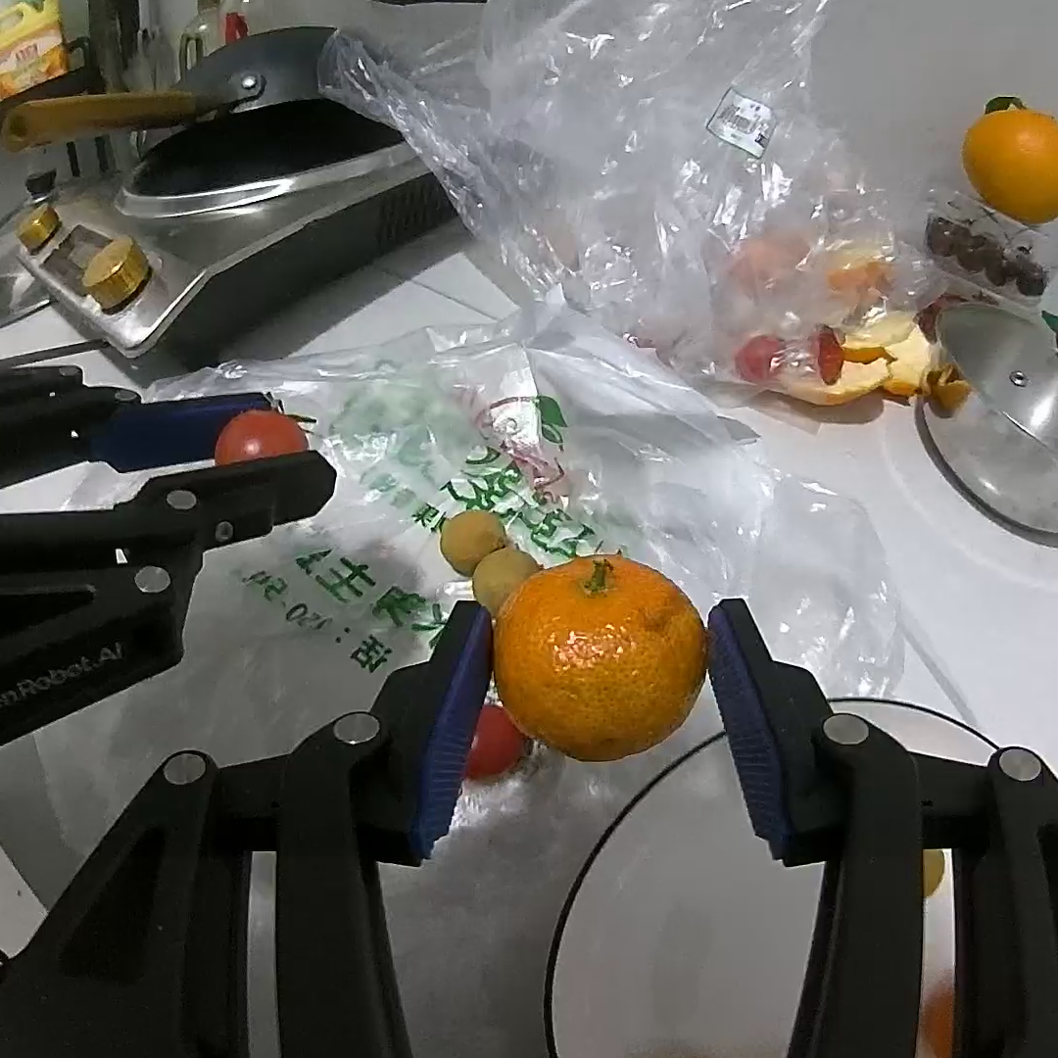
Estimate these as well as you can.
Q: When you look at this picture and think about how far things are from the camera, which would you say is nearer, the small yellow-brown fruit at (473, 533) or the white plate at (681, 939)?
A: the white plate
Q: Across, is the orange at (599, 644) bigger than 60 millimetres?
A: no
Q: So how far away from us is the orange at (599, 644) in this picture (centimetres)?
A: approx. 10.1 centimetres
